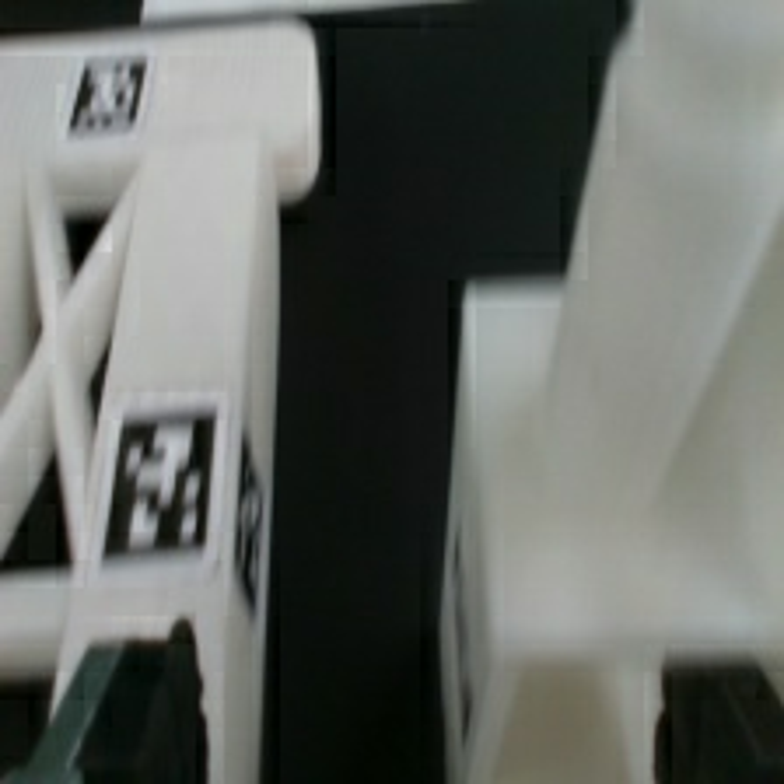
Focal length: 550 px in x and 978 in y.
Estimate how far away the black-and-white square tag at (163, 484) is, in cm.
11.2
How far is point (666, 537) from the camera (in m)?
0.066
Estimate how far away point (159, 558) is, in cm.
10.7
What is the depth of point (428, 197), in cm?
18.2
